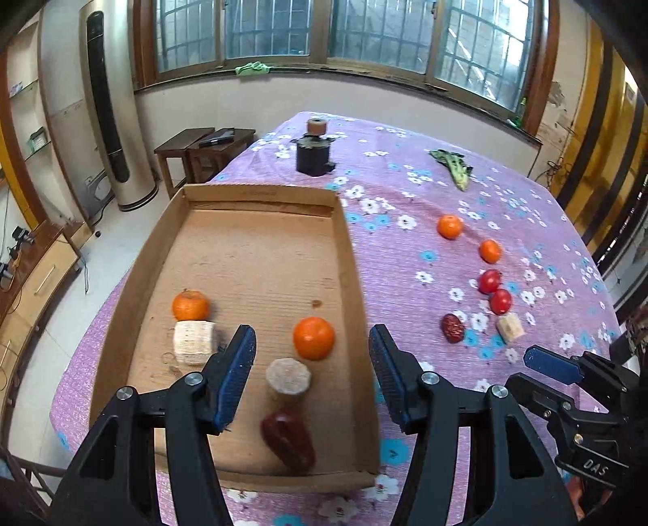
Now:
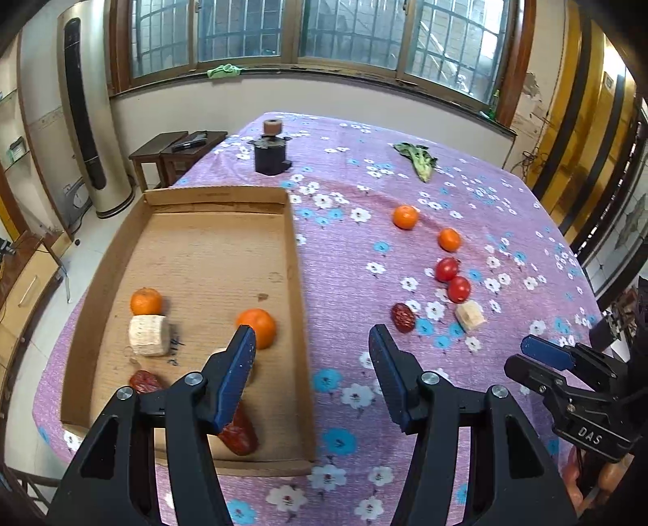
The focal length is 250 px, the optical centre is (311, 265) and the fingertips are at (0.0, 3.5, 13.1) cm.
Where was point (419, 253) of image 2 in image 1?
[463, 263]
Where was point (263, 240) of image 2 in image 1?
[313, 244]
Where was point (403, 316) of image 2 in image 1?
[453, 327]
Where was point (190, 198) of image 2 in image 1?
[233, 195]
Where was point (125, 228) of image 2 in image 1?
[163, 223]
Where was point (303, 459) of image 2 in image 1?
[357, 470]
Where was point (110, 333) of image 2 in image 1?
[146, 336]
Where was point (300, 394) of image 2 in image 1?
[357, 405]
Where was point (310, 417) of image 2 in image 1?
[372, 430]
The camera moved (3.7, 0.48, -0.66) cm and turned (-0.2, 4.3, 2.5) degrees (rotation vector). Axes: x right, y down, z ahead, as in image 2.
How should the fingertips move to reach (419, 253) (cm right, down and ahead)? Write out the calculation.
In image 1: (463, 263)
Lens distortion: too large to triangulate
Estimated depth ≈ 31.0 cm
Right of the camera ≈ 14.3 cm
Down from the camera ≈ -1.7 cm
Offset = (right, down, depth) − fingertips = (14.3, -1.7, 31.0) − (0.0, 3.5, 13.1) = (14.3, -5.2, 17.9) cm
If I closed now, would that point be between the fingertips? no
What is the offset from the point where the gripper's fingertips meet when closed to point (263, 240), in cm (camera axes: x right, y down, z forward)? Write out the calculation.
In image 1: (313, 244)
Lens distortion: small
Without the rotation = (313, 244) rotated by (0.2, -4.3, -2.5) degrees = (293, 243)
Shift in x = 293 − 263 = 30 px
Pixels from centre = 293 − 311 = -18 px
Depth = (focal length × move right − pixels from centre × move ahead) ÷ shift = (250 × 3.7 − (-18) × (-0.66)) ÷ 30 = (925 − 11.88) ÷ 30 = 913.12 ÷ 30 = 30.4 cm
Right of the camera ≈ -6.0 cm
Down from the camera ≈ -3.1 cm
Offset = (right, down, depth) − fingertips = (-6.0, -3.1, 30.4) − (0.0, 3.5, 13.1) = (-6.0, -6.6, 17.3) cm
If I closed now, would that point be between the fingertips? no
